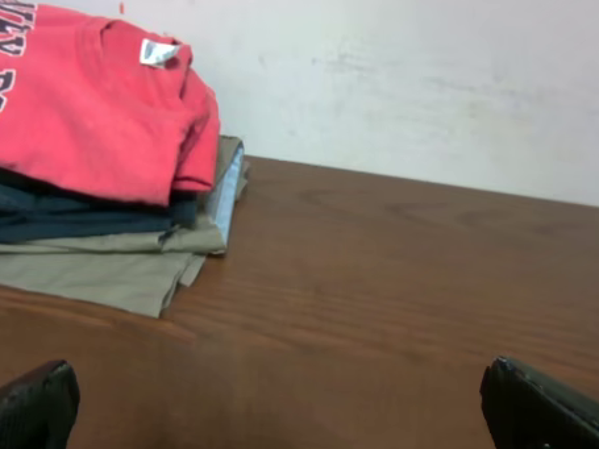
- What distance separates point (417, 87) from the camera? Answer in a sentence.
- The camera is 56.3 centimetres from point (417, 87).
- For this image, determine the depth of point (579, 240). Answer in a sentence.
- I'd say 55.8 centimetres.
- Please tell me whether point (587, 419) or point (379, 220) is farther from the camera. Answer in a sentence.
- Point (379, 220) is more distant.
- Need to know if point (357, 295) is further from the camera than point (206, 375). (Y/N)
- Y
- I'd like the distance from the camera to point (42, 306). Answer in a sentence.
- Its depth is about 30.9 centimetres.
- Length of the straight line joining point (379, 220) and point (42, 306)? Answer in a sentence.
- I get 35.7 centimetres.
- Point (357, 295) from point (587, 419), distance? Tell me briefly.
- approx 31.7 centimetres
